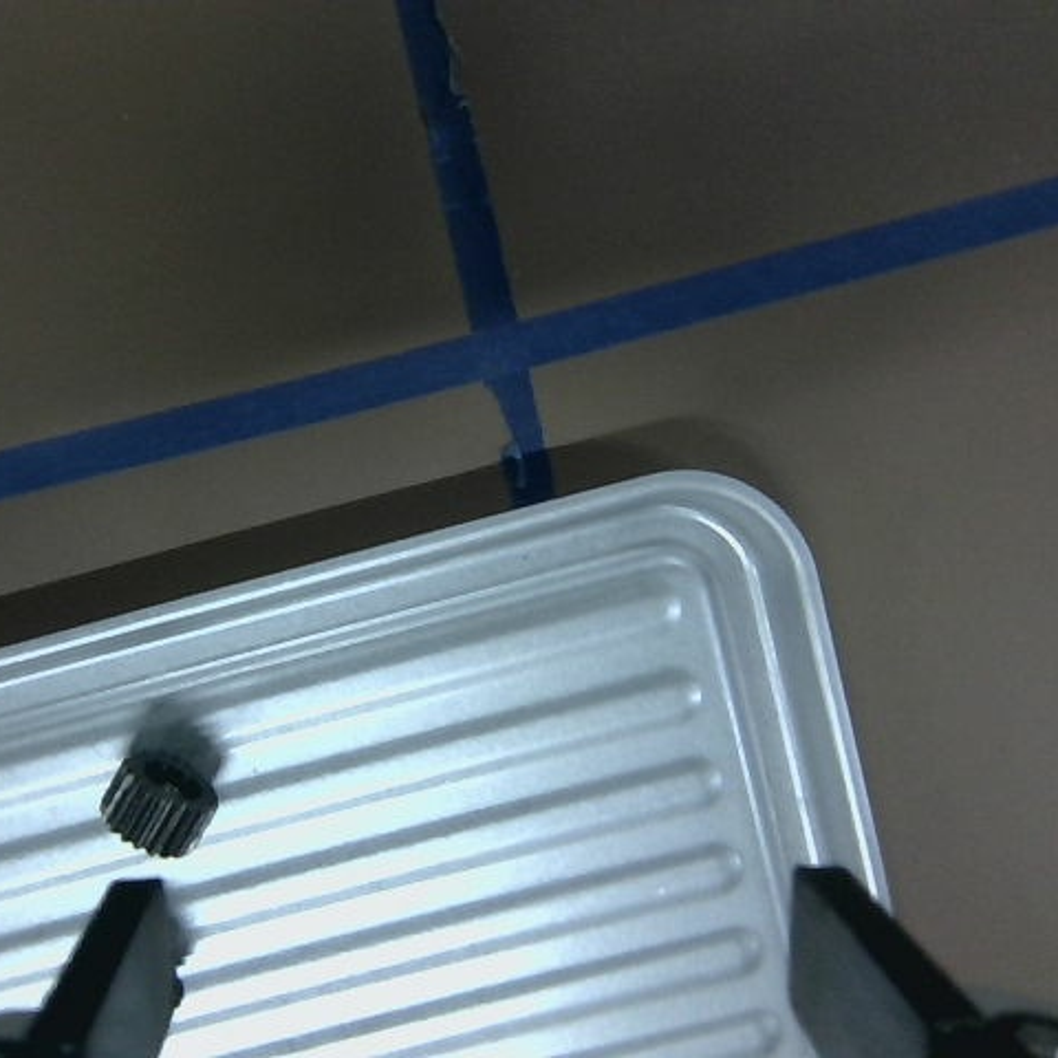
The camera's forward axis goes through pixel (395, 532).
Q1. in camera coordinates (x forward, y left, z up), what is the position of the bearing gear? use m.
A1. (0.210, 0.048, -0.055)

